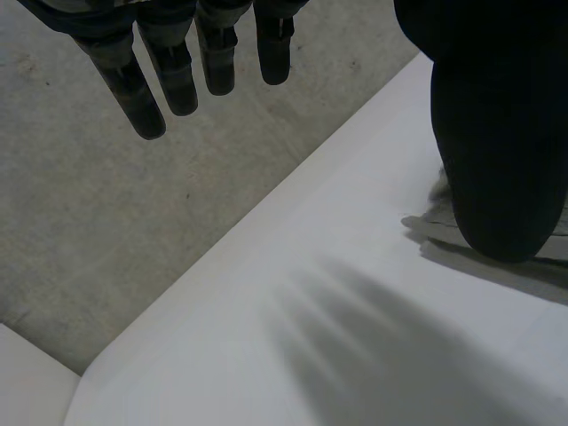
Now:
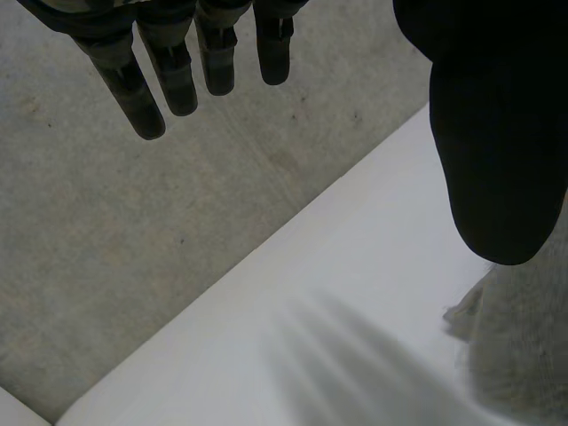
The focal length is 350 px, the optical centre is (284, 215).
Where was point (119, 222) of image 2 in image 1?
[125, 179]
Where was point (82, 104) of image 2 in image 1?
[78, 60]
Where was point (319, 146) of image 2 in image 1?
[317, 96]
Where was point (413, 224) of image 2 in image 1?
[415, 151]
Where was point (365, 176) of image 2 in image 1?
[365, 120]
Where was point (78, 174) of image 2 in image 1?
[81, 132]
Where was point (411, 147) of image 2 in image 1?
[410, 88]
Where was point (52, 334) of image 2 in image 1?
[71, 290]
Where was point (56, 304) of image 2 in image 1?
[71, 262]
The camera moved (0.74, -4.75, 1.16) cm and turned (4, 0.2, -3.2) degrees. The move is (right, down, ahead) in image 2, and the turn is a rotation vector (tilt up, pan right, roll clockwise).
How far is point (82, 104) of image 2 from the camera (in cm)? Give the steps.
Same point in image 1: (78, 60)
Lens distortion: small
Corrected for the turn = (78, 60) rotated by (-4, -0.2, 3.2) degrees = (90, 77)
Parallax in y = 77 − 104 = -27 px
Pixels from centre = 77 − 215 = -138 px
Depth = (focal length × move down − pixels from centre × move ahead) ÷ parallax = (350 × (-4.75) − (-138) × 1.16) ÷ (-27) = (-1662.5 − (-160.08)) ÷ (-27) = -1502.42 ÷ (-27) = 55.6 cm
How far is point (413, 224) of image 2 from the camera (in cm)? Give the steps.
Same point in image 1: (415, 151)
Lens distortion: small
Corrected for the turn = (415, 151) rotated by (-4, -0.2, 3.2) degrees = (415, 183)
Parallax in y = 183 − 224 = -41 px
Pixels from centre = 183 − 215 = -32 px
Depth = (focal length × move down − pixels from centre × move ahead) ÷ parallax = (350 × (-4.75) − (-32) × 1.16) ÷ (-41) = (-1662.5 − (-37.12)) ÷ (-41) = -1625.38 ÷ (-41) = 39.6 cm
